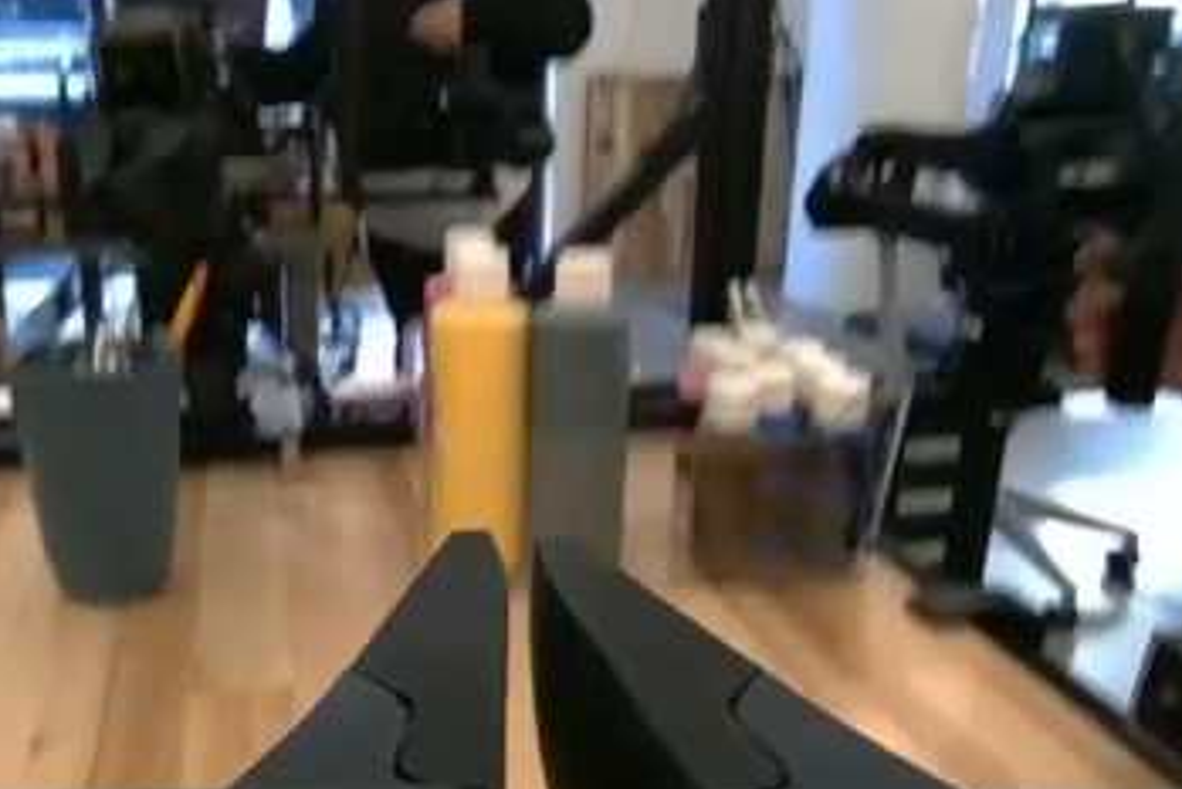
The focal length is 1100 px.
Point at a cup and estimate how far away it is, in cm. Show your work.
Position in the image: (103, 468)
Edge pixels: (96, 347), (112, 604)
Size in the image = sqrt((112 - 96)^2 + (604 - 347)^2) = 257 px
True size: about 12.8 cm
Depth = focal length * true size / size in the image = 1100 * 12.8 / 257 = 54.8 cm
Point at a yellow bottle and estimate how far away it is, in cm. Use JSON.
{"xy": [482, 414], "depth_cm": 54.0}
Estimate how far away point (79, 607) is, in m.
0.546
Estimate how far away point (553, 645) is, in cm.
9.0
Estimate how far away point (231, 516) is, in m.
0.655
